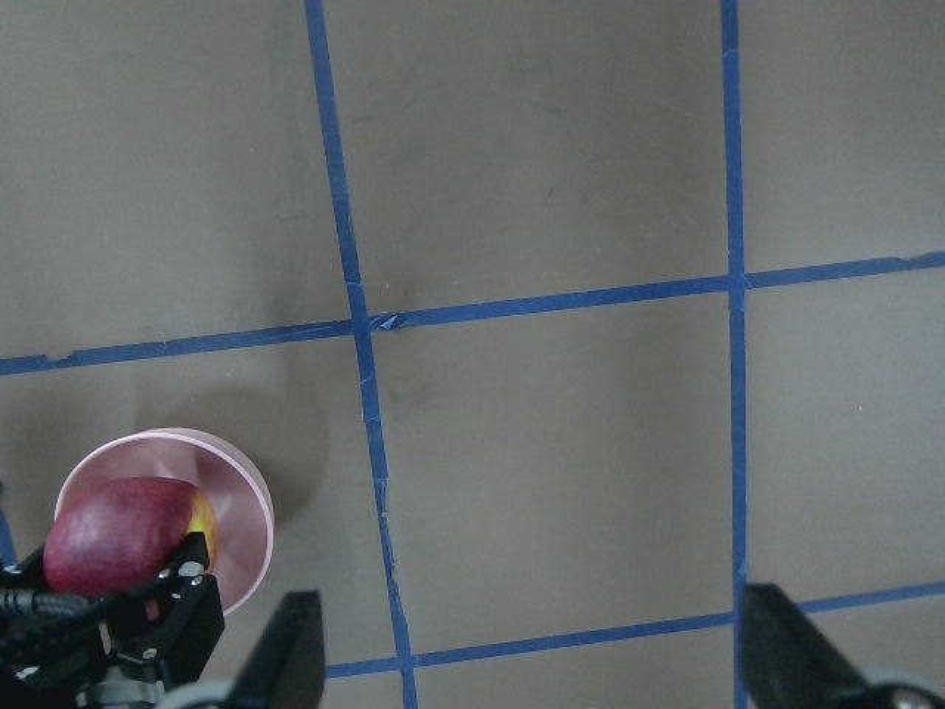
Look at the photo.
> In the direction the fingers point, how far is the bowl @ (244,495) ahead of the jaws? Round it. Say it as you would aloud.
twenty-five centimetres
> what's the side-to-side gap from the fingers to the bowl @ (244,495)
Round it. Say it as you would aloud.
left by sixteen centimetres
